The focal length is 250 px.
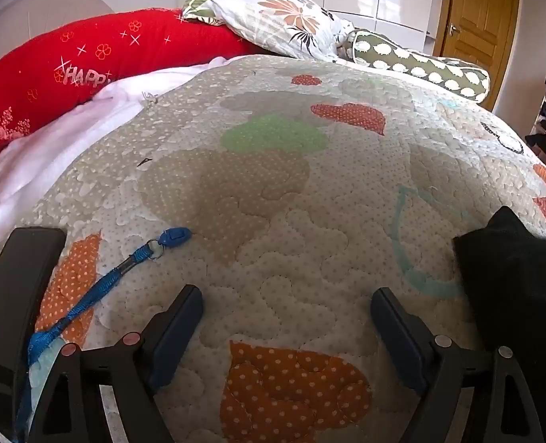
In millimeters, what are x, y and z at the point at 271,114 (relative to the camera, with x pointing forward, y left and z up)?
(247, 2, 115)

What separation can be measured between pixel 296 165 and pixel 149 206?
0.353 feet

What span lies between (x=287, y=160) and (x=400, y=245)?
102 millimetres

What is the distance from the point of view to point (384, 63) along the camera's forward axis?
0.459 meters

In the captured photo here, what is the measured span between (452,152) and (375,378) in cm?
25.1

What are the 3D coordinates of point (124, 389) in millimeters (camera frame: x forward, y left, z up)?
(47, 42, -46)

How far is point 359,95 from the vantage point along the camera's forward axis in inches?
11.98

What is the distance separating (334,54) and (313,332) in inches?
25.95

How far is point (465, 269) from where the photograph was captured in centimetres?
10.7

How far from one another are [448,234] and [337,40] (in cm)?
70.0

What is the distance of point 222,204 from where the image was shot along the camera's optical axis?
5.86 inches

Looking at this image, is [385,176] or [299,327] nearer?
[299,327]

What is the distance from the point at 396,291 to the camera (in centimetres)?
10.6

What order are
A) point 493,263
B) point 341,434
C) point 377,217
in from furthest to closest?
point 377,217 → point 493,263 → point 341,434

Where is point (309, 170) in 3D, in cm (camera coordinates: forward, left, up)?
(17.4, -2.6, 3.7)

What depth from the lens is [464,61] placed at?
1.555m

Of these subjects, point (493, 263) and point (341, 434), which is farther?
point (493, 263)

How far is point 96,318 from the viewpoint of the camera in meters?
0.092

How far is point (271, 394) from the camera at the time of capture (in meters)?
0.076

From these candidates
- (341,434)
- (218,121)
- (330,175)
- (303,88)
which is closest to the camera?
(341,434)

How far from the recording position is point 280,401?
0.242 ft

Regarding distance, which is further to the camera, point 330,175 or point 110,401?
point 330,175

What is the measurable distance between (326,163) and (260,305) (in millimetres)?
120
